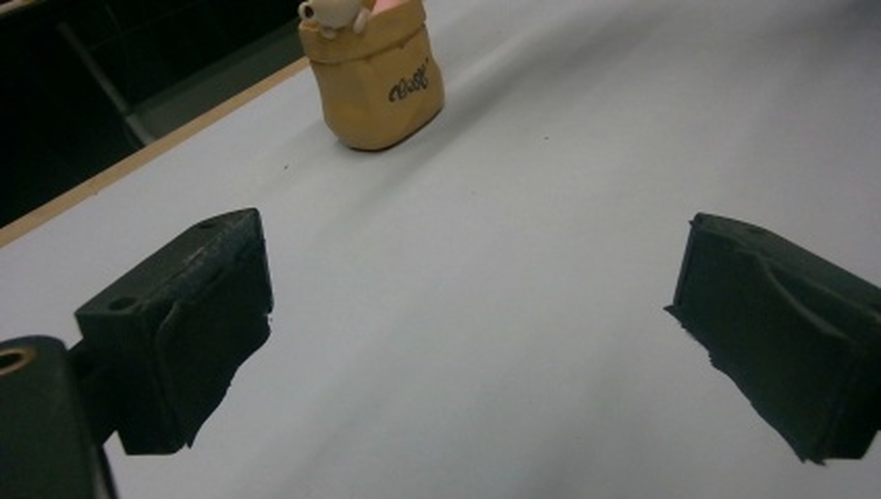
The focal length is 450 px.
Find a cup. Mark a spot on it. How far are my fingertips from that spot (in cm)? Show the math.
Where the fingertips would meet: at (481, 275), depth ≈ 11.2 cm
Cup: at (377, 86), depth ≈ 26.6 cm
Forward = object depth − fingertip depth = 26.6 − 11.2 = 15.4 cm
Right of the fingertips ≈ -4.7 cm
Down from the fingertips ≈ -10.3 cm
Straight-line distance = √(forward² + right² + down²) = √(15.4² + (-4.7)² + (-10.3)²) = 19.1 cm
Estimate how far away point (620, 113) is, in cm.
26.3
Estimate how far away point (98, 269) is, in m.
0.273
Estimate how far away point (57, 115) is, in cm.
126.3
